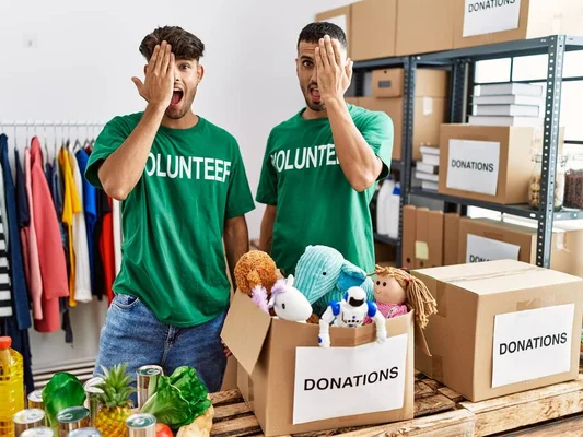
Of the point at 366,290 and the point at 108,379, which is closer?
the point at 108,379

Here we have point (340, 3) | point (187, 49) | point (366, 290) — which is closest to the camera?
point (366, 290)

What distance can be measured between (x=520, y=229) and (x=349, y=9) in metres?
1.79

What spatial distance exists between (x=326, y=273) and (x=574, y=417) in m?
0.81

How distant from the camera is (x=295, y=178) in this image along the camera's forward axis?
1.69 meters

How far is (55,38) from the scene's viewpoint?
325 centimetres

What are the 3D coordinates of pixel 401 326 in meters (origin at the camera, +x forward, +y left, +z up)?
(1.22, -0.23, -0.22)

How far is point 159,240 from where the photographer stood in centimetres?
158

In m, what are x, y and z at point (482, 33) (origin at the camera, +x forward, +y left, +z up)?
(2.49, -0.80, 0.78)

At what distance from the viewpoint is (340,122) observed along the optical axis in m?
1.48

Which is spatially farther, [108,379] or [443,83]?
[443,83]

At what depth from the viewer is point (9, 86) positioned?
319cm

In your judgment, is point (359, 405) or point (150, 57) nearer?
point (359, 405)

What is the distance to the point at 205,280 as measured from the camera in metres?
1.66

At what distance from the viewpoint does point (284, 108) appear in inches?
153

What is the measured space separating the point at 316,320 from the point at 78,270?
2180mm

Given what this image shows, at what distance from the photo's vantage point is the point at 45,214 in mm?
3015

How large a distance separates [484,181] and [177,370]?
5.70 feet

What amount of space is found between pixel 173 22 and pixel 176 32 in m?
2.06

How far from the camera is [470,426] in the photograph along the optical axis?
4.36 feet

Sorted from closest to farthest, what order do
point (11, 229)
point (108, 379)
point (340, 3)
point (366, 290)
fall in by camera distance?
1. point (108, 379)
2. point (366, 290)
3. point (11, 229)
4. point (340, 3)

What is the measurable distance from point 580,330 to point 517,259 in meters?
0.84

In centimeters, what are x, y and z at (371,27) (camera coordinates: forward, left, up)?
(329, -44, 106)
